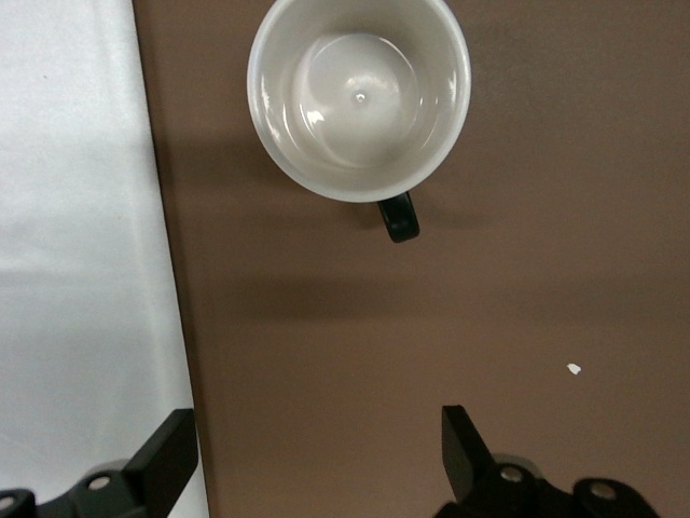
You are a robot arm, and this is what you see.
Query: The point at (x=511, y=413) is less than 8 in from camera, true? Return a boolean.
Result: false
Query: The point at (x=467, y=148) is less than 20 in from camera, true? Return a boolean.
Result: true
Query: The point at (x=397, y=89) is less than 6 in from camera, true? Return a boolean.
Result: false
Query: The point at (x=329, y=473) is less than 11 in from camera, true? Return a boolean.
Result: false
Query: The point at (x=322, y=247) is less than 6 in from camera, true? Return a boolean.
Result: false
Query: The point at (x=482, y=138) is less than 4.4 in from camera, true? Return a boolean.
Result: false
